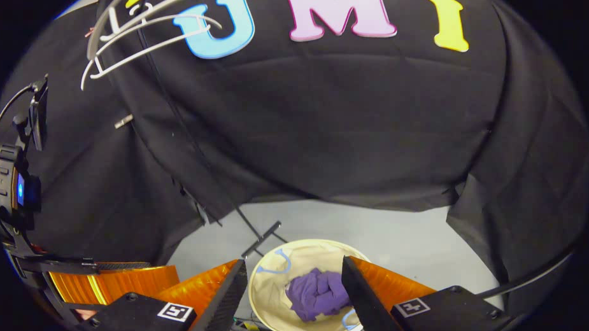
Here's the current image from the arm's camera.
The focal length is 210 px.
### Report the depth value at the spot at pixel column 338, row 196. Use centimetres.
110.2 cm

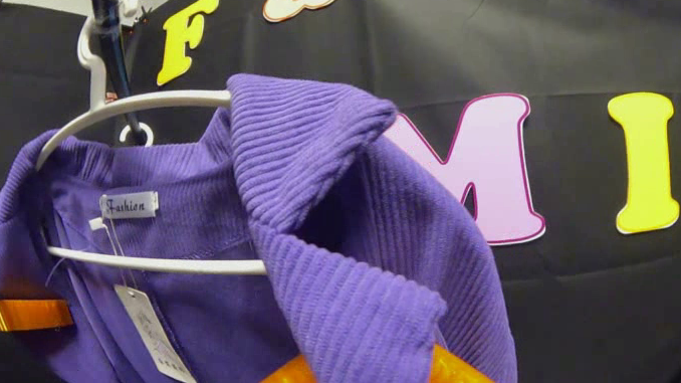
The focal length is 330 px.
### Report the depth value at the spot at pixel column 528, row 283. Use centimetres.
47.2 cm

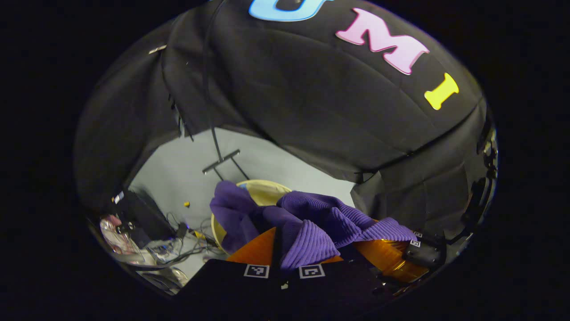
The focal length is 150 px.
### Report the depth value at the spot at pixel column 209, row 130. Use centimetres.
104.4 cm

